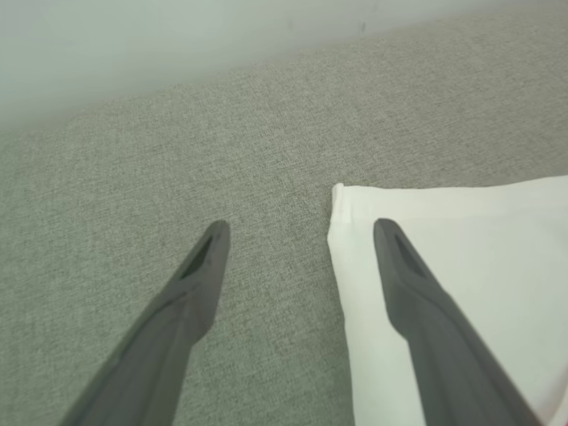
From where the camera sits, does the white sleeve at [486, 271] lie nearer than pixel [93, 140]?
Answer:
Yep.
